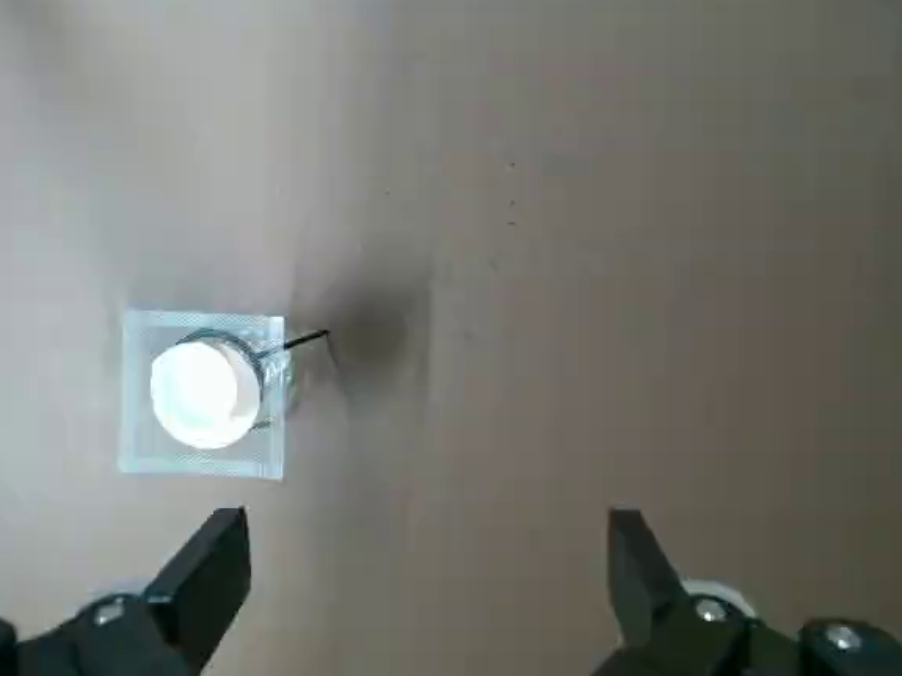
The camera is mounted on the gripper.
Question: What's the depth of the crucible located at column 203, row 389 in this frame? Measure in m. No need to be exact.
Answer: 0.45 m

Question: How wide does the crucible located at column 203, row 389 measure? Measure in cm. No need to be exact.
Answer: 8 cm

